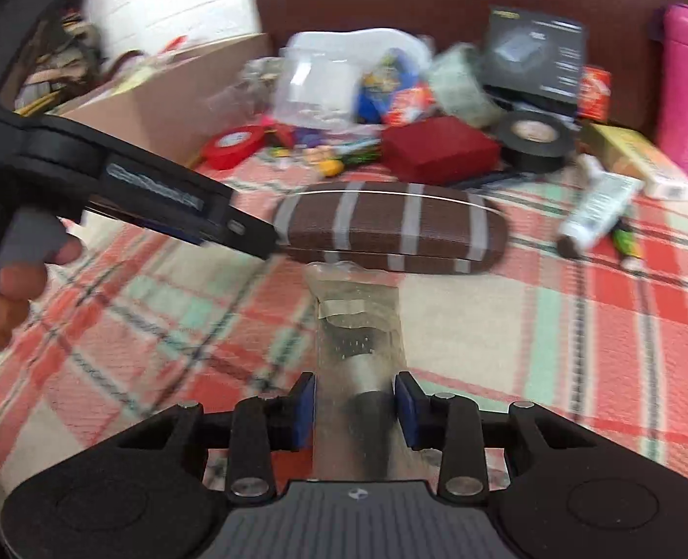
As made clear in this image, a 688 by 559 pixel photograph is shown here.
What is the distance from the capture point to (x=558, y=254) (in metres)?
0.218

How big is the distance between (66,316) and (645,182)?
20.03 inches

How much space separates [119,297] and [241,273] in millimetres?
105

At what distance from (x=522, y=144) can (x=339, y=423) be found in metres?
0.263

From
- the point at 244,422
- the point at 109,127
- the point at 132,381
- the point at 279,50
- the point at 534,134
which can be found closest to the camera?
the point at 244,422

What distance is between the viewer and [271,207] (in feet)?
0.960

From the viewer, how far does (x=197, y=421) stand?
79mm

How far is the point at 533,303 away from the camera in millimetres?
193

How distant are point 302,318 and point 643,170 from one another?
1.016ft

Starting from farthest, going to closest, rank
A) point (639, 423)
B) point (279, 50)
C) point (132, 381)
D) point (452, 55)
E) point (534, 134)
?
point (279, 50) → point (452, 55) → point (534, 134) → point (132, 381) → point (639, 423)

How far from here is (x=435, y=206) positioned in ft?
0.690

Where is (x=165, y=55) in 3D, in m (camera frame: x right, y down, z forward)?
(-0.297, -0.369, 0.464)

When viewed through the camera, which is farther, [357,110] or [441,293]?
[357,110]

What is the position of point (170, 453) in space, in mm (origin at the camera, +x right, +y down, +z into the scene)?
(-36, 35, 62)

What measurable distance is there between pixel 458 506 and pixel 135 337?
0.740ft

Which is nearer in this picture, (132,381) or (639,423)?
(639,423)

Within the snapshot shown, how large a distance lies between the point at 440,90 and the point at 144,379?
1.127ft

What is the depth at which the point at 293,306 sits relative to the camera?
0.215 meters

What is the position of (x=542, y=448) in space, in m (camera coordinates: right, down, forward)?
(0.041, 0.035, 0.062)

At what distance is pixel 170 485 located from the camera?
51 mm

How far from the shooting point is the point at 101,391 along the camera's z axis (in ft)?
0.600

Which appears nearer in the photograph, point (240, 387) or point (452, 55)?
point (240, 387)

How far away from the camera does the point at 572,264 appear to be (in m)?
0.210
